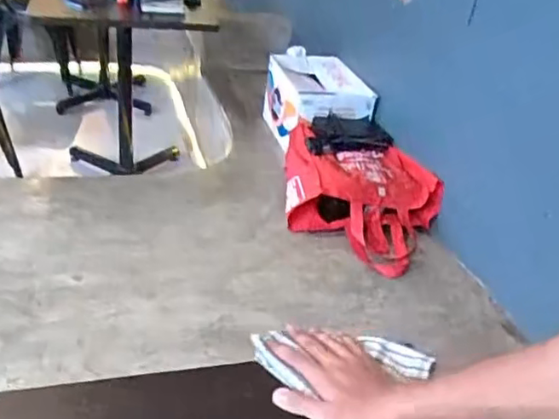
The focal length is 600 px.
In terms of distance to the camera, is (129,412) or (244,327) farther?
(244,327)

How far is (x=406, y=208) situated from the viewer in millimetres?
1604

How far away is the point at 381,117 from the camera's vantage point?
196.0 centimetres

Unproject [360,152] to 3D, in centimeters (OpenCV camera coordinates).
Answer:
(24.2, -16.9, 179.5)

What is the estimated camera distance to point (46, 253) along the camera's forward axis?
4.533 ft

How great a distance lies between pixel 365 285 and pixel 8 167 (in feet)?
5.51

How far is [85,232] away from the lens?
1478 millimetres

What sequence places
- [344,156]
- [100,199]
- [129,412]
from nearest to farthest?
[129,412], [100,199], [344,156]

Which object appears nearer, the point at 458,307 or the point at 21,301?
the point at 21,301

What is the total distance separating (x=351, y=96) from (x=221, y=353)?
109.0 centimetres

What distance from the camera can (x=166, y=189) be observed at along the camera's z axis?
1596mm

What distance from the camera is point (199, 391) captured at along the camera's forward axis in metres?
0.64

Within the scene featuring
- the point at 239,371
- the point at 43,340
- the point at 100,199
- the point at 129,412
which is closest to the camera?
the point at 129,412

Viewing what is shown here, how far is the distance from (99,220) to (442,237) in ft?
2.93

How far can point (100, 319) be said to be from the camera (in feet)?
3.95

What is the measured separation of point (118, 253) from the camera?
140.4 cm

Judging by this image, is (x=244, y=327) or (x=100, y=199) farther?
(x=100, y=199)

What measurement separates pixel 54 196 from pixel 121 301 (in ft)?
1.68

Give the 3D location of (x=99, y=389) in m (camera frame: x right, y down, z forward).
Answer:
(-0.190, 0.190, 0.628)

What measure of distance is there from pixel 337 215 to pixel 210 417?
98.8cm

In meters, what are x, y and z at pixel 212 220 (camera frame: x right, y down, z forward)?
(-0.168, 0.029, 1.505)

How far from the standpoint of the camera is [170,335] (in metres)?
1.20

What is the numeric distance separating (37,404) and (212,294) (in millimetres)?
741
